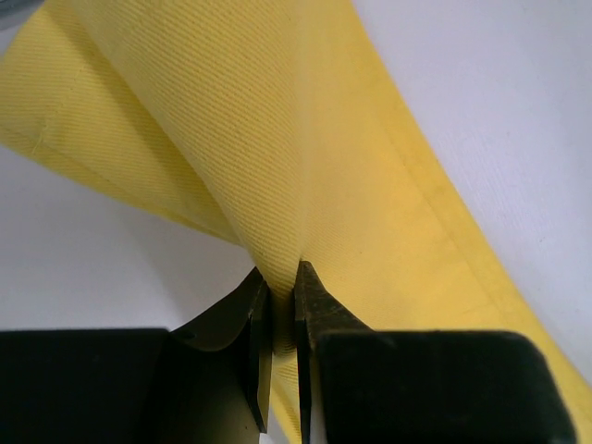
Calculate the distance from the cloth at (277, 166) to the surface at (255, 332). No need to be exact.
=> 3 in
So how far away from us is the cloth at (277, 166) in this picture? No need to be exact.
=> 5 in
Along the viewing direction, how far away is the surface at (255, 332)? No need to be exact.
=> 3 in
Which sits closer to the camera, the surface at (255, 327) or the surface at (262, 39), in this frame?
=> the surface at (255, 327)
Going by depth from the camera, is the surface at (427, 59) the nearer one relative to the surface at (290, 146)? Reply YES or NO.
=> NO
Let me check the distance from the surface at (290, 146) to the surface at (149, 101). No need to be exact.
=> 2 in
